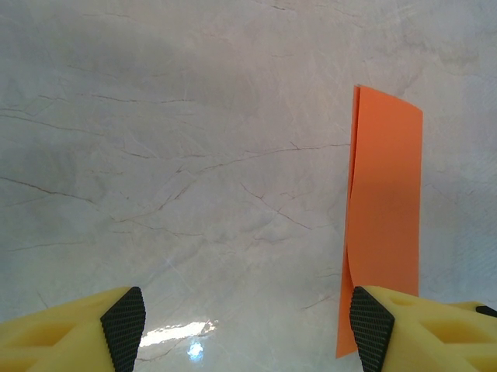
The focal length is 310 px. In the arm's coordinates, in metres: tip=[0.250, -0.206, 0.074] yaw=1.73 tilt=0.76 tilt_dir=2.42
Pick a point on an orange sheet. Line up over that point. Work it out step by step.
Orange sheet: pixel (382, 218)
Where the gripper would land: (170, 264)
Gap right in the image ≈ 0.170 m
Gap up in the image ≈ 0.009 m
Image right, in the arm's axes = (cos(yaw), sin(yaw)) = (cos(1.73), sin(1.73)) = (-0.159, 0.987)
Image up, in the arm's axes = (-sin(yaw), cos(yaw)) = (-0.987, -0.159)
Move = gap right * image right + gap up * image up = 0.170 * (-0.159, 0.987) + 0.009 * (-0.987, -0.159) = (-0.036, 0.166) m
Goal = tip + move = (0.250, -0.206) + (-0.036, 0.166) = (0.214, -0.040) m
Length of the move = sqrt((-0.036)^2 + 0.166^2) = 0.170 m
Lined up before the move (within 0.02 m)? 0.170 >= 0.02, so no
